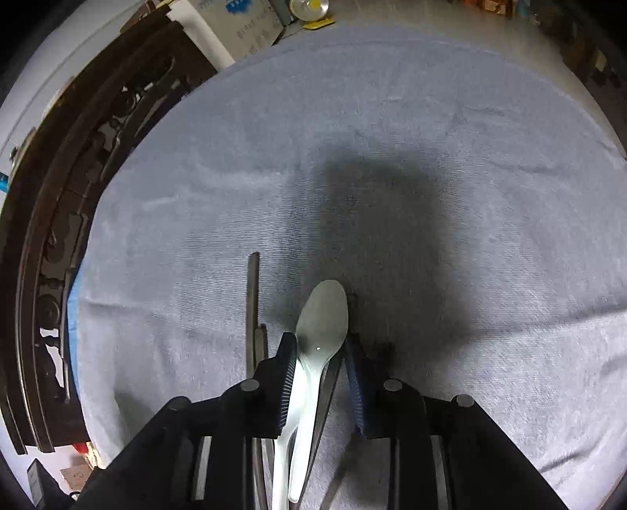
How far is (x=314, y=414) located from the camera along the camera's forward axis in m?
0.119

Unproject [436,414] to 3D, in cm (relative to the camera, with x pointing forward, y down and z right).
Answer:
(6.7, 4.8, 4.2)

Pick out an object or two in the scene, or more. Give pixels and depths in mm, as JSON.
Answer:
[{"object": "dark chopsticks", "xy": [252, 306], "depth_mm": 147}, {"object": "white spoon", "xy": [322, 322], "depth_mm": 129}, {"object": "grey cloth", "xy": [391, 137], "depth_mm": 144}]

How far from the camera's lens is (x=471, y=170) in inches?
4.89

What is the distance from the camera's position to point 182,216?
18.3cm

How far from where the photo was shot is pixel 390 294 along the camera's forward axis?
0.126 meters

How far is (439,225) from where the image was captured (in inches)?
4.91

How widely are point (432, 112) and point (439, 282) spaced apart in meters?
0.135

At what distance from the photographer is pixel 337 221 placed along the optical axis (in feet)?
0.468

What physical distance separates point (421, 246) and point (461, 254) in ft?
0.079

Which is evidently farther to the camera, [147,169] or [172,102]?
[172,102]

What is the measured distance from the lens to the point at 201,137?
203 mm

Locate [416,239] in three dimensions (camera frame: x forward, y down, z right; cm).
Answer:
(12.7, -2.1, 5.6)

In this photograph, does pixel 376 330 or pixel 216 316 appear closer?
pixel 376 330

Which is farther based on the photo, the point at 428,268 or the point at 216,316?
the point at 216,316

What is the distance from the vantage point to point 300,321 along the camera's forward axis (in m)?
0.132

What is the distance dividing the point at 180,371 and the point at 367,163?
20.3cm

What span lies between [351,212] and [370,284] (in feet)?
0.148
